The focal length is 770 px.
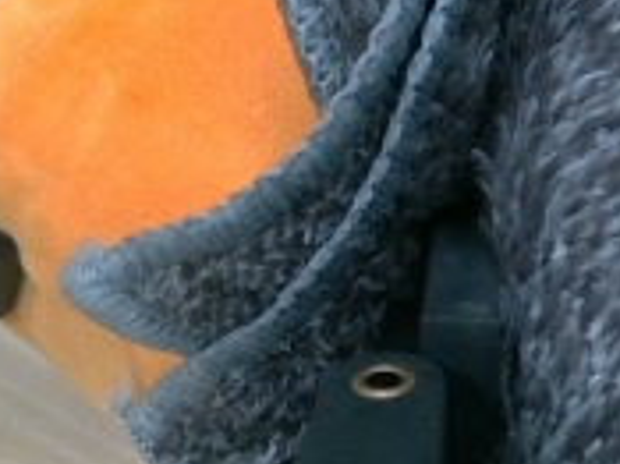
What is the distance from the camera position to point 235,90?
0.344 ft

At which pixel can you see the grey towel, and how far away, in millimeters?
(586, 104), 78 millimeters

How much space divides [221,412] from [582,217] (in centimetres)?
5.0

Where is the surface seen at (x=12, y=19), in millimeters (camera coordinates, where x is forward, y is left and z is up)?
(126, 43, 32)

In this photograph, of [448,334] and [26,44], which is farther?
[26,44]

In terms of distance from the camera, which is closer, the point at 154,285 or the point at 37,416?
the point at 154,285

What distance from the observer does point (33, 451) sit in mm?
202

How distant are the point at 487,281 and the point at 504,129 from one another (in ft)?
0.058

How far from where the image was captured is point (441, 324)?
0.244ft

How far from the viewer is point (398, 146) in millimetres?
84

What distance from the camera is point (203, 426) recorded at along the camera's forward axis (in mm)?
101

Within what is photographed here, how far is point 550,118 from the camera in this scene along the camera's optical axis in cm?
8.0

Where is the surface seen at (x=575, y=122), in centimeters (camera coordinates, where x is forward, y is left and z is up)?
(7.9, -2.8, 1.2)

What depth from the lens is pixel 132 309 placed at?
0.101 metres

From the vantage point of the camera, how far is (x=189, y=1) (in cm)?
11.5

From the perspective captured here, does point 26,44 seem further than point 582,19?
Yes

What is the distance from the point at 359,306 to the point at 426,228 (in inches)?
0.49
